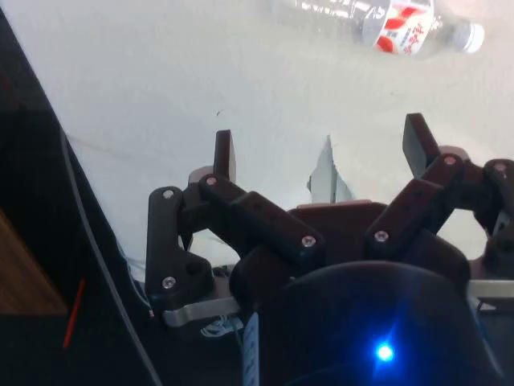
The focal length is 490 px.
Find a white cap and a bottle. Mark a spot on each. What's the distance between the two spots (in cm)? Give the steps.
White cap: pixel (470, 34), depth ≈ 52.5 cm
Bottle: pixel (400, 27), depth ≈ 49.7 cm
Difference in the image plane ≈ 8.2 cm
Depth difference = 52.5 - 49.7 = 2.8 cm
Total distance = sqrt(difference in the image plane^2 + depth difference^2) = sqrt(8.2^2 + 2.8^2) = 8.7 cm
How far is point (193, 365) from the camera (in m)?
1.08
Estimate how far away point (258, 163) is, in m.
0.73
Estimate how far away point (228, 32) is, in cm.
57.1
